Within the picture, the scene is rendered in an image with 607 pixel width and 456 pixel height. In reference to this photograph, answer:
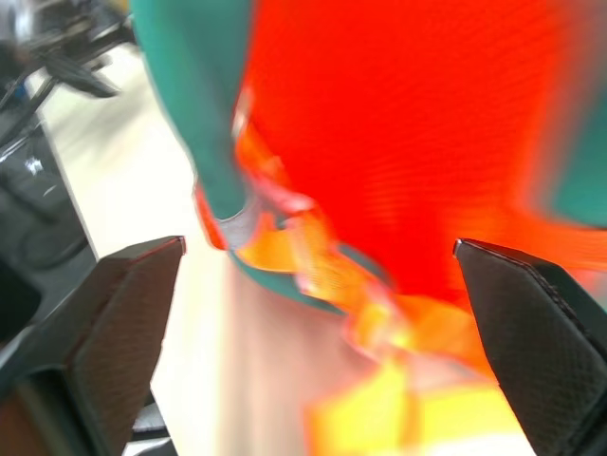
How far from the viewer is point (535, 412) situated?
6.8 cm

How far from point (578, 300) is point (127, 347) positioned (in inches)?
3.14

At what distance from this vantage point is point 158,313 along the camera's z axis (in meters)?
0.081

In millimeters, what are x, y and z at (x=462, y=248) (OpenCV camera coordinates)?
(45, 6, 103)

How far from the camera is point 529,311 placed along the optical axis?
0.070 m

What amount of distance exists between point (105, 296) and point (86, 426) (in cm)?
2.1

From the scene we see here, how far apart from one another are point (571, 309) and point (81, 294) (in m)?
0.084

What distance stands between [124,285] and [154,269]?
0.043 ft

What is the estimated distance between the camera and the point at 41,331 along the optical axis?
0.060 m

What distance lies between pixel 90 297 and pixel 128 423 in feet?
0.079

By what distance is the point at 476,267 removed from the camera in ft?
0.306

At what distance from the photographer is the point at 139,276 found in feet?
0.246

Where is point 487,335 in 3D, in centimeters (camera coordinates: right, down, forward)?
(4.4, 2.5, 8.6)

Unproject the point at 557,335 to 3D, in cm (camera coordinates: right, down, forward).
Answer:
(4.4, 1.8, 6.3)

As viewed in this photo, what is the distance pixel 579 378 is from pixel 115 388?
0.076 metres

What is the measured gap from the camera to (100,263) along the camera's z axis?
7.8cm

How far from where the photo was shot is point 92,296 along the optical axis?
0.065 meters

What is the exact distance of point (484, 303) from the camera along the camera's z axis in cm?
8.8
